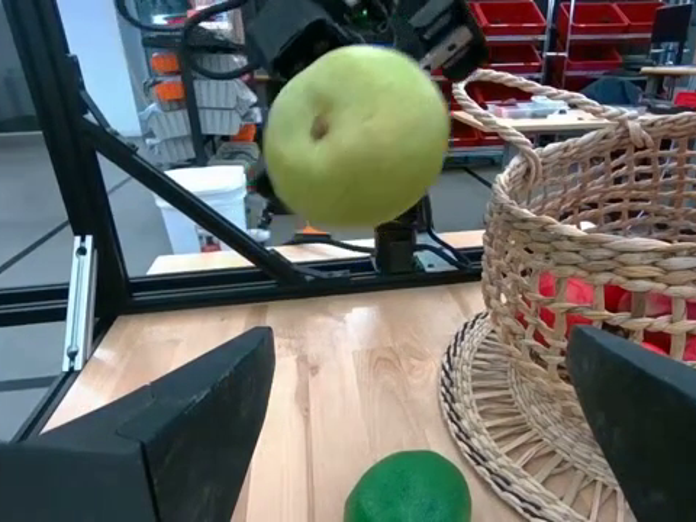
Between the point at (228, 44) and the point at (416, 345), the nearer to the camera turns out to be the point at (416, 345).
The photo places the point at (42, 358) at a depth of 1966 mm.
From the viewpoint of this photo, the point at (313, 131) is 193 mm away.
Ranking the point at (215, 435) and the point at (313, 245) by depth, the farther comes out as the point at (313, 245).
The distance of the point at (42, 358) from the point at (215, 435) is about 2279 mm.
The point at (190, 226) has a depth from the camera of 2192 mm.
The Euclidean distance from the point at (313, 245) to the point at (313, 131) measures 545 mm.
